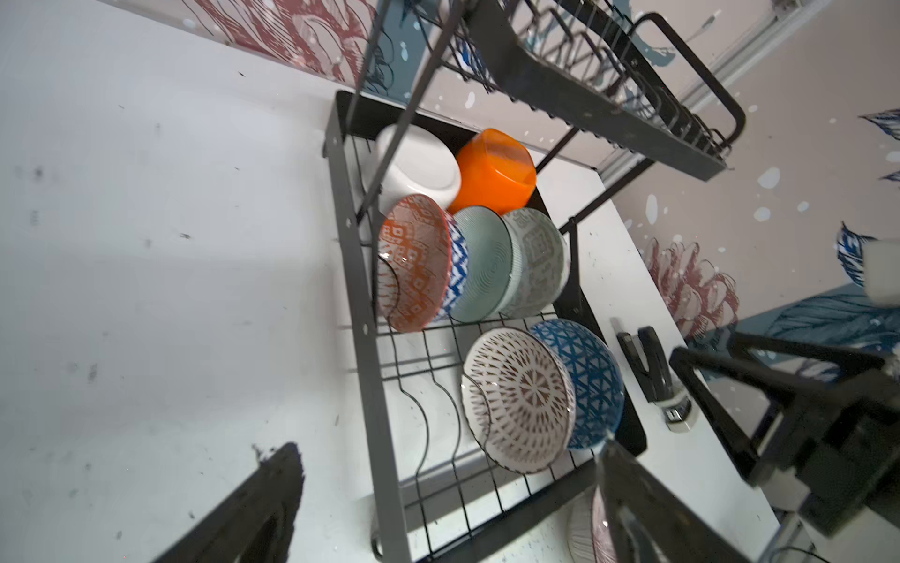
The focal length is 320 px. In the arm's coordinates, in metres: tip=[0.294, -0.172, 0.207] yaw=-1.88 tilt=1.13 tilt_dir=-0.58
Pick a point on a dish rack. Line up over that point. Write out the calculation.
Dish rack: pixel (454, 507)
Spot straight below the gripper: (313, 487)
Offset right in the image ~ 0.121 m
Offset up in the image ~ -0.013 m
Image right, in the arm's axes = (cos(yaw), sin(yaw)) = (cos(-1.88), sin(-1.88)) = (-0.304, -0.953)
Image up, in the arm's axes = (-sin(yaw), cos(yaw)) = (0.953, -0.304)
Move = offset right * image right + offset up * image up = 0.121 * (-0.304, -0.953) + (-0.013) * (0.953, -0.304) = (-0.049, -0.111) m
New position = tip + move = (0.294, -0.172) + (-0.049, -0.111) = (0.245, -0.283) m
Length of the move = sqrt((-0.049)**2 + (-0.111)**2) = 0.121 m
Lined up before moving (within 0.02 m)? 0.121 >= 0.02, so no
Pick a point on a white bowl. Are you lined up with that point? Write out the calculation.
White bowl: pixel (423, 171)
Spot straight below the gripper: (313, 487)
Offset right in the image ~ 0.038 m
Offset up in the image ~ 0.264 m
Image right, in the arm's axes = (cos(yaw), sin(yaw)) = (cos(-1.88), sin(-1.88)) = (-0.304, -0.953)
Image up, in the arm's axes = (-sin(yaw), cos(yaw)) = (0.953, -0.304)
Move = offset right * image right + offset up * image up = 0.038 * (-0.304, -0.953) + 0.264 * (0.953, -0.304) = (0.240, -0.116) m
New position = tip + move = (0.294, -0.172) + (0.240, -0.116) = (0.534, -0.288) m
Length of the move = sqrt(0.240**2 + (-0.116)**2) = 0.267 m
Lined up (within 0.02 m)? 0.267 >= 0.02, so no
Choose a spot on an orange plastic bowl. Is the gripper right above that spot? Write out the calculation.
Orange plastic bowl: pixel (495, 161)
Spot straight below the gripper: (313, 487)
Offset right in the image ~ 0.117 m
Offset up in the image ~ 0.300 m
Image right, in the arm's axes = (cos(yaw), sin(yaw)) = (cos(-1.88), sin(-1.88)) = (-0.304, -0.953)
Image up, in the arm's axes = (-sin(yaw), cos(yaw)) = (0.953, -0.304)
Move = offset right * image right + offset up * image up = 0.117 * (-0.304, -0.953) + 0.300 * (0.953, -0.304) = (0.250, -0.203) m
New position = tip + move = (0.294, -0.172) + (0.250, -0.203) = (0.544, -0.375) m
Length of the move = sqrt(0.250**2 + (-0.203)**2) = 0.322 m
Lined up (within 0.02 m)? 0.322 >= 0.02, so no
